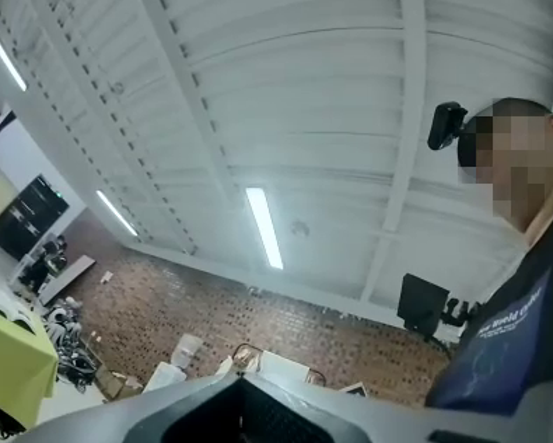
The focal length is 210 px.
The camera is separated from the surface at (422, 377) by 74 inches.
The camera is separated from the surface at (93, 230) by 220 inches.
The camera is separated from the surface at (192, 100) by 69 inches.
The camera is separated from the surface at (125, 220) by 139 inches.
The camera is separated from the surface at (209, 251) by 154 inches.
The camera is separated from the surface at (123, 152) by 100 inches.
